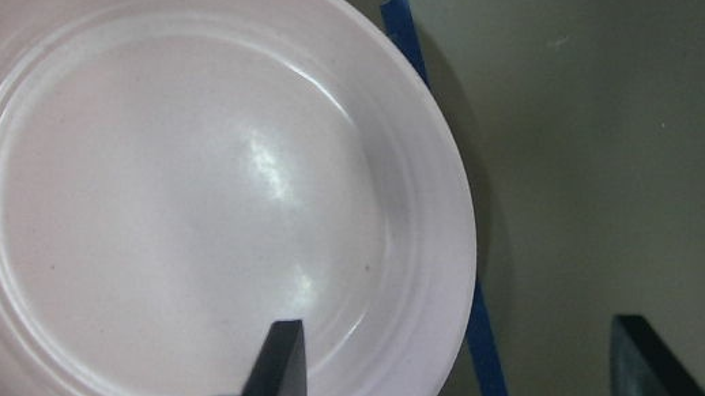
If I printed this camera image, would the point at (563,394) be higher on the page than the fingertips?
No.
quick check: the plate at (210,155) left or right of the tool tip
Left.
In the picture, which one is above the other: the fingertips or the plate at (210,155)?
The plate at (210,155).
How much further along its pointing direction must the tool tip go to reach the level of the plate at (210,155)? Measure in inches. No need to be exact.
3in.
